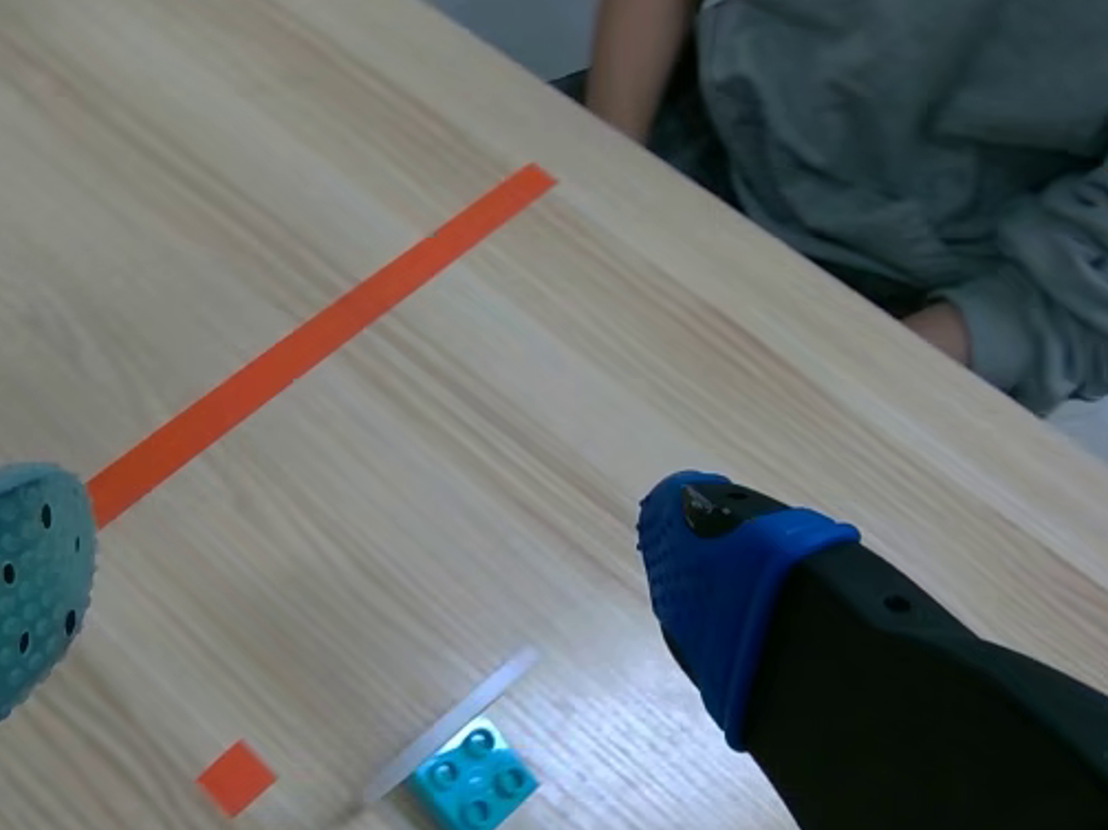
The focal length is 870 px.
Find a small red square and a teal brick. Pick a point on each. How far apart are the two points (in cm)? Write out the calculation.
Small red square: at (236, 780), depth ≈ 29.6 cm
Teal brick: at (474, 780), depth ≈ 28.7 cm
Difference across the image ≈ 8.2 cm
Depth difference = 29.6 − 28.7 = 0.9 cm
Straight-line distance = √(difference across the image² + depth difference²) = √(8.2² + 0.9²) = 8.2 cm
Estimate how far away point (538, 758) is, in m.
0.318
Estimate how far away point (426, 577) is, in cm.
34.5
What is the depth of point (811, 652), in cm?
9.0
